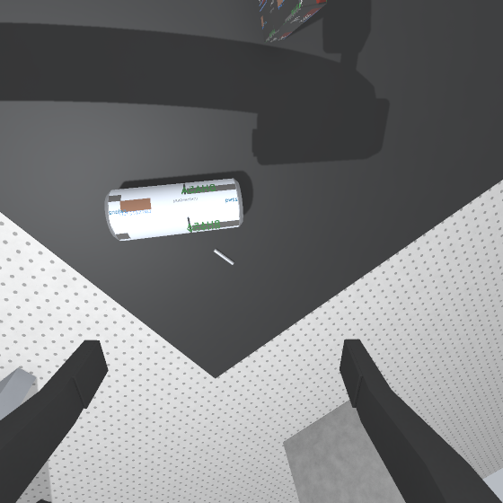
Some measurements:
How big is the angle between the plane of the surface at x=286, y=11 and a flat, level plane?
90 deg.
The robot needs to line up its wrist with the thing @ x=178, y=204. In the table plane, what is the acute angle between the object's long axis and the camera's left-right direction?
3 deg.
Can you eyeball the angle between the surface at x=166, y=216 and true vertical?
88 deg.
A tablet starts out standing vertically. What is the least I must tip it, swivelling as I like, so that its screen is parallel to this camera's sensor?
63 deg.
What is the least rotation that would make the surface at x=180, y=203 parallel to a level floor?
28 deg.
